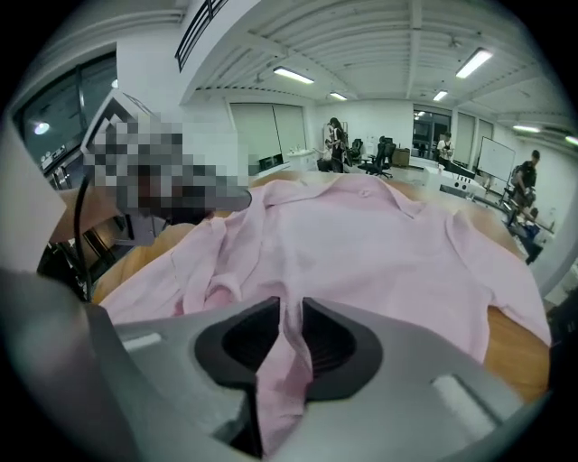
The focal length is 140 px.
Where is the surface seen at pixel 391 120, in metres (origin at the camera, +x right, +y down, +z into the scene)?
(3.878, -4.251, 3.590)

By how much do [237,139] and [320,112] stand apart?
14.362ft

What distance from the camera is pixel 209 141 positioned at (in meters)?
2.603

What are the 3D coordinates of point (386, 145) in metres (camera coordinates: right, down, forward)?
(2.344, -2.078, 2.554)

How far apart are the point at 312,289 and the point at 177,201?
0.183m

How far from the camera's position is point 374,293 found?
138mm

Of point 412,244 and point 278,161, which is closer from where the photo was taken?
point 412,244

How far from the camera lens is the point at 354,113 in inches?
165.25

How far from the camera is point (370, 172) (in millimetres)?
3173

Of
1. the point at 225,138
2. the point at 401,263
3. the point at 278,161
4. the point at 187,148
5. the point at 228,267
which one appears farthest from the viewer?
the point at 278,161

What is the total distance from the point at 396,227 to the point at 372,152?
638.5 cm

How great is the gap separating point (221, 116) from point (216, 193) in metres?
4.042

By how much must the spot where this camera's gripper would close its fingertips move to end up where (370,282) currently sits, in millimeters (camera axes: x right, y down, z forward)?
(108, 12, 44)

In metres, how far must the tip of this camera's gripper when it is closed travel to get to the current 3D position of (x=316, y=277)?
0.080

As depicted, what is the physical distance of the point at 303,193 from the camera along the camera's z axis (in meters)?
0.391

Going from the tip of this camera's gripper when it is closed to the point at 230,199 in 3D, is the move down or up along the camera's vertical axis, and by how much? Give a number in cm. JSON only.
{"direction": "up", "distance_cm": 8.8}

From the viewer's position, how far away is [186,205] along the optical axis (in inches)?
4.84

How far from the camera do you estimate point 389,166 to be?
3.050 m

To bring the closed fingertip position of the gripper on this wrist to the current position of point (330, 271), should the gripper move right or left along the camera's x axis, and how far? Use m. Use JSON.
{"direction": "right", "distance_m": 0.062}

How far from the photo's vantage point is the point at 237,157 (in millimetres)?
3301

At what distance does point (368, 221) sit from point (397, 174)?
501.8cm

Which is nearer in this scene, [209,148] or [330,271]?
[330,271]

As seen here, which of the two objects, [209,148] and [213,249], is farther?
[209,148]

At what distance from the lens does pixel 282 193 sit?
0.397 metres

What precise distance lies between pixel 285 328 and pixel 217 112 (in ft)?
13.670

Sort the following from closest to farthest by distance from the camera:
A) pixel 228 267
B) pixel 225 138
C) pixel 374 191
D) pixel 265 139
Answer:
pixel 228 267 → pixel 374 191 → pixel 225 138 → pixel 265 139

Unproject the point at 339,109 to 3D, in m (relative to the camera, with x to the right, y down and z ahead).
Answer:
(2.075, -5.157, 4.419)
